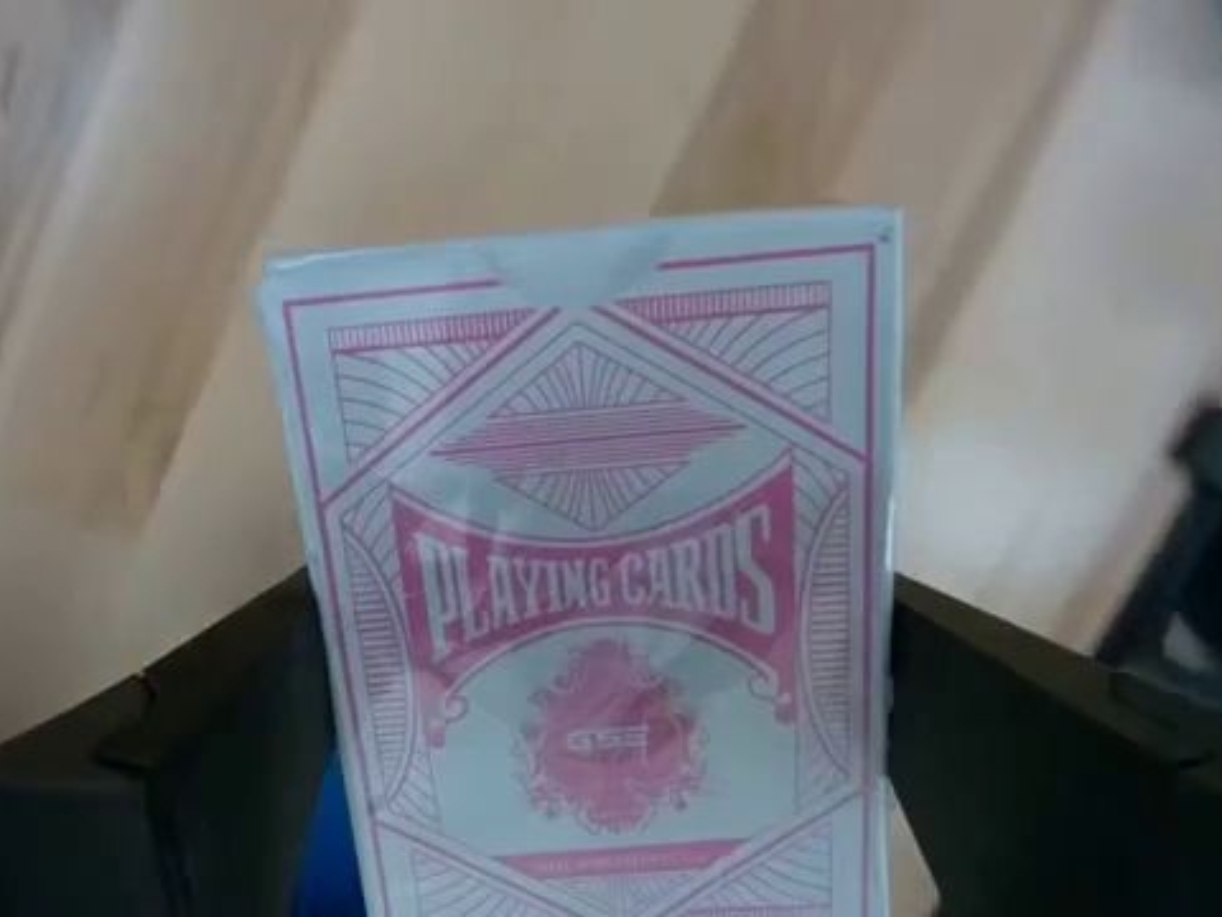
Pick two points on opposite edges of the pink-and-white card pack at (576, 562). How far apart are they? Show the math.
Physical size ≈ 6.5 cm
Opposite edges: (309, 562), (889, 562)
Apparent size = 889 − 309 = 580 px
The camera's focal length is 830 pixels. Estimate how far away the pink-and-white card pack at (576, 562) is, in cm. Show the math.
Depth = focal length × physical size / apparent size = 830 × 6.5 / 580 = 9.3 cm
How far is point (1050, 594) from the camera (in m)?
0.306
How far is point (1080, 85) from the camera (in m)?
0.246
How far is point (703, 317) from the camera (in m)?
0.085
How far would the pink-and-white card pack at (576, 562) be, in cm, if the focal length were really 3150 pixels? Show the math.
Depth = focal length × physical size / apparent size = 3150 × 6.5 / 580 = 35.3 cm
